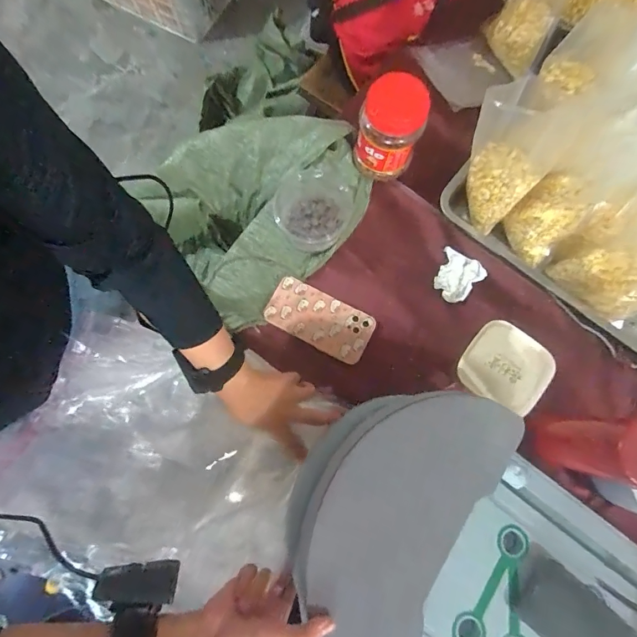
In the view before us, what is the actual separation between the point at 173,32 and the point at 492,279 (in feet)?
4.667

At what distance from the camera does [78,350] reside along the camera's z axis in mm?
473

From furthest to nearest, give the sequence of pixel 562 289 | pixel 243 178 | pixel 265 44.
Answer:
pixel 265 44 > pixel 243 178 > pixel 562 289

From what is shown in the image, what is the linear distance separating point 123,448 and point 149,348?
0.140m

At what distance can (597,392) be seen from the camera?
580 millimetres

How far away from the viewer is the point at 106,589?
0.351 m

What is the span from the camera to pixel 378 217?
634mm

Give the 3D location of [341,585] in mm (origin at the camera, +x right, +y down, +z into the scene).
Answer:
(24, 282, 415)

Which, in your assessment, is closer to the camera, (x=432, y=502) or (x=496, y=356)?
(x=432, y=502)

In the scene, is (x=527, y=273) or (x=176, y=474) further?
(x=527, y=273)

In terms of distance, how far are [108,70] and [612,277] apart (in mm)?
1595

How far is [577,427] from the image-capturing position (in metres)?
0.444

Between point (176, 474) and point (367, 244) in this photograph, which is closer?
point (176, 474)

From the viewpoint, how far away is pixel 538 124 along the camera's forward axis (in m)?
0.576

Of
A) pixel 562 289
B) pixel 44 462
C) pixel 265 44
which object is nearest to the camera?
pixel 44 462

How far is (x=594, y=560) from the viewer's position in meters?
0.471

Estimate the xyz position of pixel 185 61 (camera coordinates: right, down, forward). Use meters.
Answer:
(-0.455, -0.879, 1.353)

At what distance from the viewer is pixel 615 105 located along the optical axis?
52.2 cm

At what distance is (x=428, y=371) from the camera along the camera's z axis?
22.57 inches

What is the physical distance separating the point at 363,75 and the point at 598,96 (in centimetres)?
40.5

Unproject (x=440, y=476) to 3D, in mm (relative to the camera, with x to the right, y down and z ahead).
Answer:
(139, 181, 452)

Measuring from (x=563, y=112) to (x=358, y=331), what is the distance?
426 millimetres

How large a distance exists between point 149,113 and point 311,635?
1.499 metres
